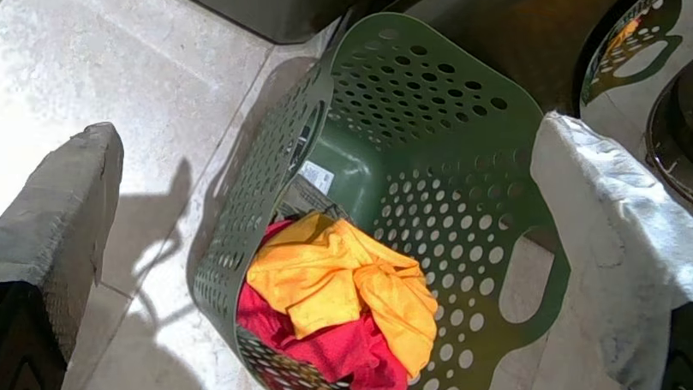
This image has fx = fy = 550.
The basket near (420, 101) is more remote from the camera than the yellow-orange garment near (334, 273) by 9.7 cm.
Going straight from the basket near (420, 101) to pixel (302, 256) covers 25.3 cm.
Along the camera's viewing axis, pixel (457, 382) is 60.8 cm out.
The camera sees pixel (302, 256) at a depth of 59.7 cm.
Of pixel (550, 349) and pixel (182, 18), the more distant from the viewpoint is pixel (550, 349).
